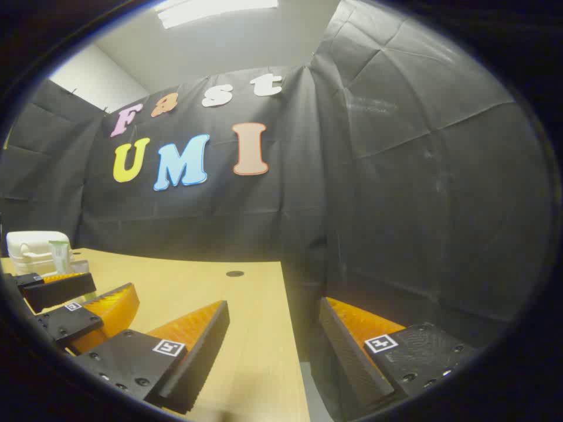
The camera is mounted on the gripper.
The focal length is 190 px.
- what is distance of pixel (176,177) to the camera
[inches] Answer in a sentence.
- Relative to the camera, pixel (176,177) sits at a depth of 31.1 inches.
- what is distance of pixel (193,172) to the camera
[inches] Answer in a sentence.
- Relative to the camera, pixel (193,172) sits at a depth of 31.8 inches.
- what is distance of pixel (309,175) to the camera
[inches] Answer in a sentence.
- Relative to the camera, pixel (309,175) sits at a depth of 32.8 inches.
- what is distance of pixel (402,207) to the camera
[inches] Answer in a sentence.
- Relative to the camera, pixel (402,207) sits at a depth of 19.4 inches.
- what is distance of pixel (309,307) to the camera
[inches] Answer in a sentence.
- Relative to the camera, pixel (309,307) sits at a depth of 28.8 inches.
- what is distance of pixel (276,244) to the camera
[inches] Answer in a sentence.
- Relative to the camera, pixel (276,244) sits at a depth of 32.9 inches.
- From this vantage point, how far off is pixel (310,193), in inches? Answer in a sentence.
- The camera depth at pixel (310,193) is 32.8 inches.
